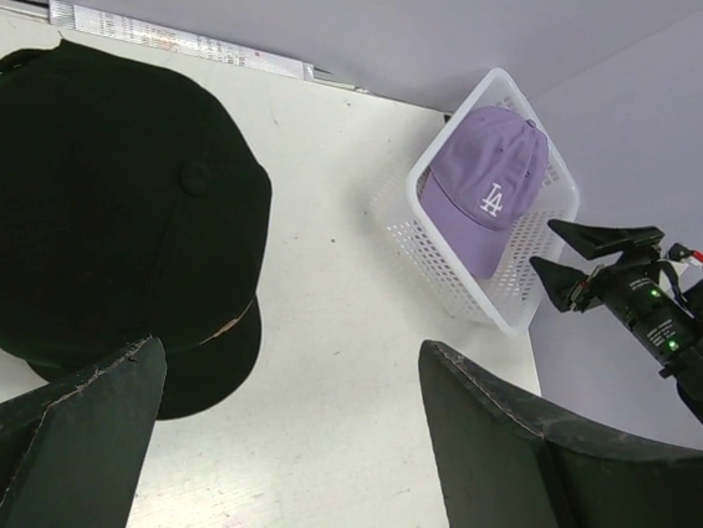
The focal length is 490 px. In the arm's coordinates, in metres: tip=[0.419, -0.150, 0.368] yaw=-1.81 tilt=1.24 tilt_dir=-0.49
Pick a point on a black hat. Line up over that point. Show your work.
Black hat: pixel (97, 192)
Spot straight below the gripper: (73, 404)
Gap right in the image ≈ -0.046 m (measured in the arm's xy plane; from this camera angle, the point appears right of the landing spot)
Gap up in the image ≈ 0.078 m
Image right, in the arm's axes = (cos(yaw), sin(yaw)) = (cos(-1.81), sin(-1.81)) = (-0.237, -0.972)
Image up, in the arm's axes = (-sin(yaw), cos(yaw)) = (0.972, -0.237)
Move = gap right × image right + gap up × image up = -0.046 × (-0.237, -0.972) + 0.078 × (0.972, -0.237) = (0.087, 0.026) m
Goal = tip + move = (0.419, -0.150) + (0.087, 0.026) = (0.506, -0.124) m
Distance to move = √(0.087² + 0.026²) = 0.091 m
Lined up before the move (within 0.02 m)? 0.091 ≥ 0.02, so no
